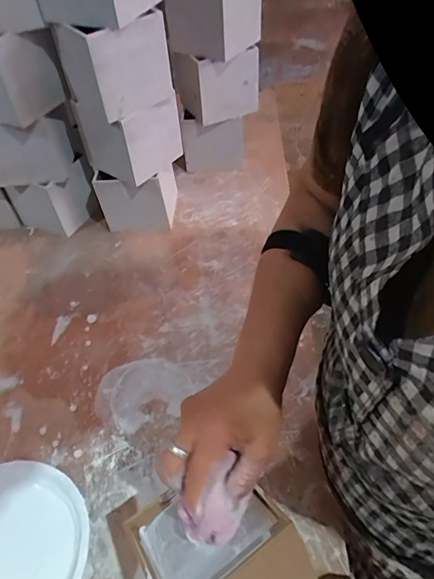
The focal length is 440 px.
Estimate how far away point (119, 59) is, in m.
0.534
